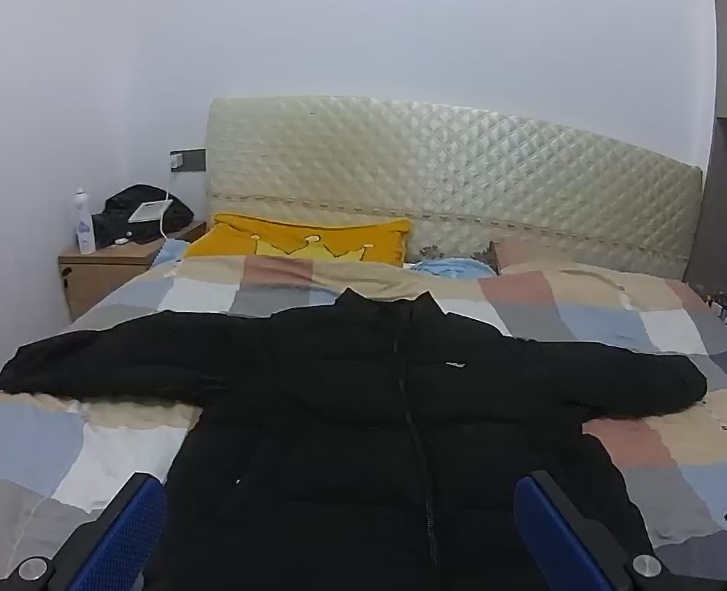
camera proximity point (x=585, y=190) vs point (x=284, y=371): point (x=284, y=371)
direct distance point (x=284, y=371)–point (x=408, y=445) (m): 0.25
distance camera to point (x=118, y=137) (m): 1.47
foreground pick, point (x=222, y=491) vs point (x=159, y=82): point (x=222, y=491)
